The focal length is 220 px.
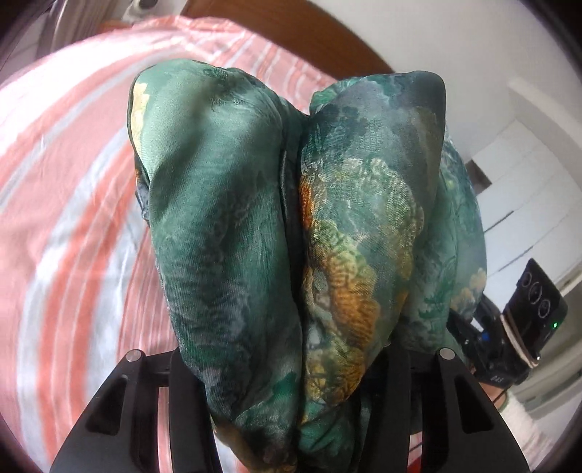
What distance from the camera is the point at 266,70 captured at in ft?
2.84

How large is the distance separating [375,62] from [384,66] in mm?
95

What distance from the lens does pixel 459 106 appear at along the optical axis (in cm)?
155.4

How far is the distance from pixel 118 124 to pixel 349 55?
67.01 inches

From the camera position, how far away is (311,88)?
109.4 centimetres

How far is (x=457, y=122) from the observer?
1728mm

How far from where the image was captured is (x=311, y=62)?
119.7cm

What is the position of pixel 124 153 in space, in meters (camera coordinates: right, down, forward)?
(-0.190, -0.102, 0.194)

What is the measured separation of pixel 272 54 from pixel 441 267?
1.39m

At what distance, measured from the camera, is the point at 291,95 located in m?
0.86

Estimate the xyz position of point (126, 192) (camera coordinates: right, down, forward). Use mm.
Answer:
(-164, -50, 179)

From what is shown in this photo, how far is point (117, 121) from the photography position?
0.661 ft

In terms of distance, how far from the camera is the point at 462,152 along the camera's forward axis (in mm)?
2068

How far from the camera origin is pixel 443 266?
90mm

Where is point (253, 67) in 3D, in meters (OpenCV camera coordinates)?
(-0.163, -0.783, 0.778)
